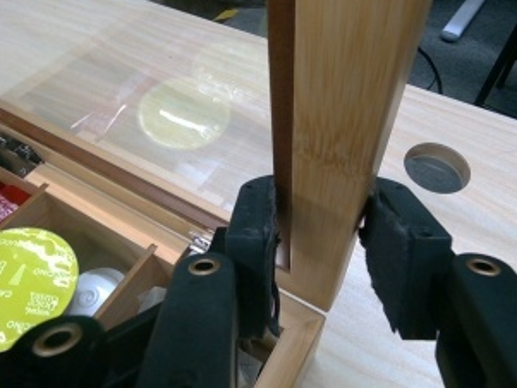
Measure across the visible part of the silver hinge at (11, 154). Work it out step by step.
True span ≈ 1.5 cm
Endpoints: (4, 167), (19, 141)
Span in the image = √((19 − 4)² + (167 − 141)²) = 30 px
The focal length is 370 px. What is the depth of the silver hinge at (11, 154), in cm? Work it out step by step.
Distance from the camera = focal length × true span ÷ span in the image = 370 × 1.5 ÷ 30 = 18.5 cm
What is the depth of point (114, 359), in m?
0.060
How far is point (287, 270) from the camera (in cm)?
12.8
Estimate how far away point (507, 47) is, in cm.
86.8
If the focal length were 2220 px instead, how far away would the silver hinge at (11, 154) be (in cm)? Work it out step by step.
Distance from the camera = focal length × true span ÷ span in the image = 2220 × 1.5 ÷ 30 = 111.0 cm
